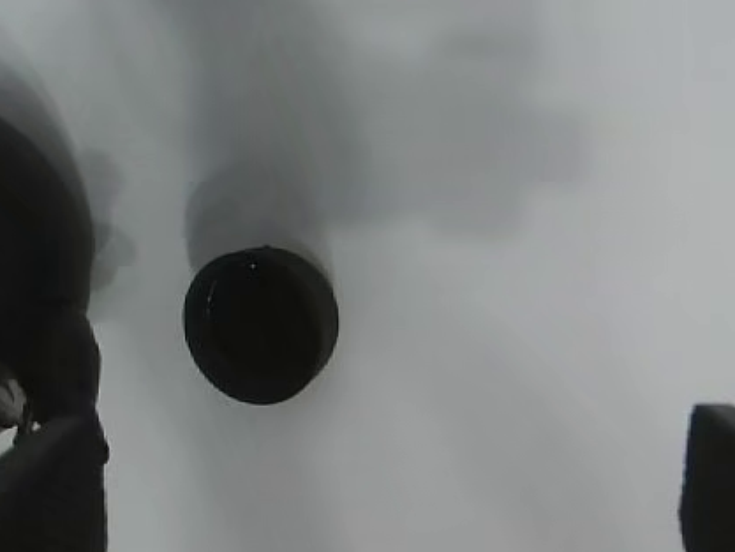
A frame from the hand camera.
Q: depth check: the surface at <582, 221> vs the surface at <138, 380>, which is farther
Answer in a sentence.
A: Of the surface at <582, 221> and the surface at <138, 380>, the one with the larger depth is the surface at <138, 380>.
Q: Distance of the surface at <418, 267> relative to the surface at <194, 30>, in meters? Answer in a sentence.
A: The 3D distance between the surface at <194, 30> and the surface at <418, 267> comes to 0.11 metres.
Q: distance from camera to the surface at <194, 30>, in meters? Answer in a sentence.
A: The camera is separated from the surface at <194, 30> by 0.30 metres.
